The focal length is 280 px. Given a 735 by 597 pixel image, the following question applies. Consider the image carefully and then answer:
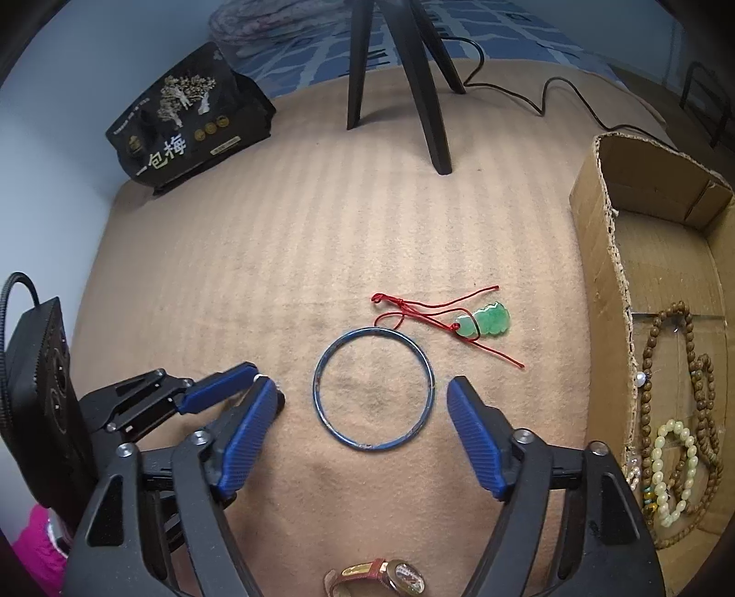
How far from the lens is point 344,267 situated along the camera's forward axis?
7.36 inches

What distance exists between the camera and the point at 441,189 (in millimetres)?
186

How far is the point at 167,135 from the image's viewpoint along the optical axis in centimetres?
25.7

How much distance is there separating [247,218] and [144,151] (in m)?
0.244

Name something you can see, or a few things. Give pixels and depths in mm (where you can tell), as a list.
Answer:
- black snack bag (184, 124): 251 mm
- pale bead bracelet (665, 473)
- wristwatch (390, 575)
- green jade pendant (489, 319): 144 mm
- cable (542, 108)
- open cardboard box (602, 256): 91 mm

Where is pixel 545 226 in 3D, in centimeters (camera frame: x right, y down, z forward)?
(12.0, -5.2, 15.2)

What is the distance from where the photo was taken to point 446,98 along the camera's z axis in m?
0.226

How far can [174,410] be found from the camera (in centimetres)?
14.0

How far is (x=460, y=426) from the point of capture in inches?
3.79

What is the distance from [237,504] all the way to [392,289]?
186mm

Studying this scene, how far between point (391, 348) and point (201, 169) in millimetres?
358

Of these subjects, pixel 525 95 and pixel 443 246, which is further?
pixel 525 95

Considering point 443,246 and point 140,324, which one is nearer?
point 443,246

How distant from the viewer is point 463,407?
0.096 metres

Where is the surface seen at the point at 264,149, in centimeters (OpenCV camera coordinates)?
(-11.3, -18.1, 28.0)

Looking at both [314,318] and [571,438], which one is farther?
[314,318]

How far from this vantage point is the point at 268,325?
0.623 ft

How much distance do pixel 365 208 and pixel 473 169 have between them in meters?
0.089
